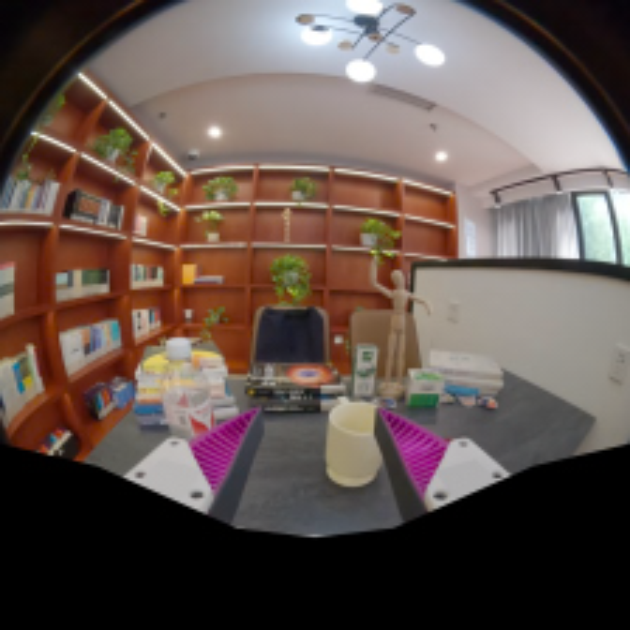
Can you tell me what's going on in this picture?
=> A gripper with purple ribbed fingers is positioned around a cream-coloured mug on a table with books, a bottle and a wooden mannequin, with wooden shelves of plants and books behind.
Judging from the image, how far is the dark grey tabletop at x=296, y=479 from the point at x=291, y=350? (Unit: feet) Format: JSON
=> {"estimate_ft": 2.8}
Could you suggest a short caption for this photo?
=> A gripper reaches toward a pale mug on a desk in a book-lined room.
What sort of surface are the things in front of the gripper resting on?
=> A dark grey tabletop
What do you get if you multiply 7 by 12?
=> 84
